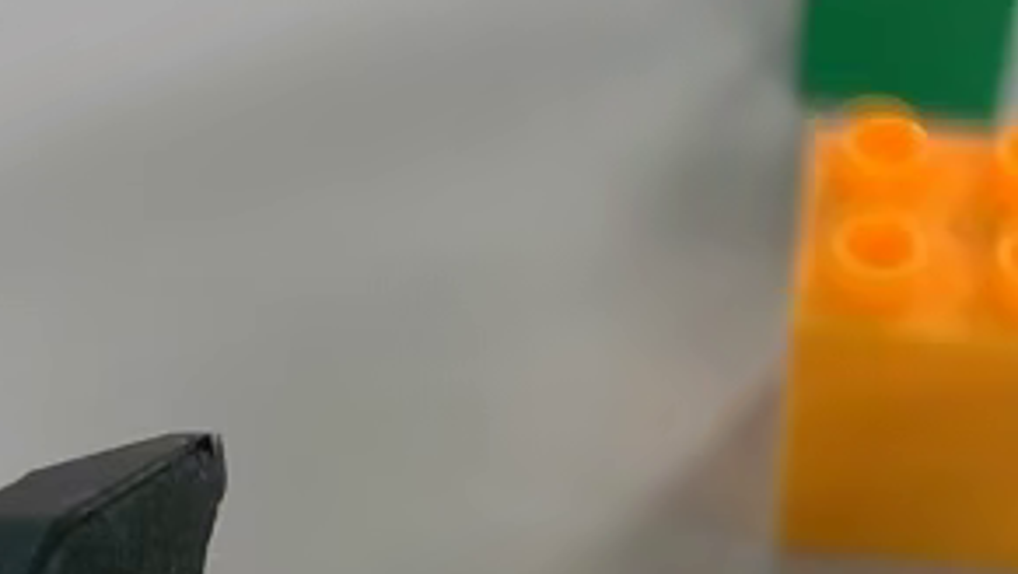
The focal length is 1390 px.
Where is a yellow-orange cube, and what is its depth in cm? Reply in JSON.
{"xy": [953, 362], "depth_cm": 13.7}
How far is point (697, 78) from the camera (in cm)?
22.2
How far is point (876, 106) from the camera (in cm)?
21.3
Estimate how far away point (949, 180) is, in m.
0.15
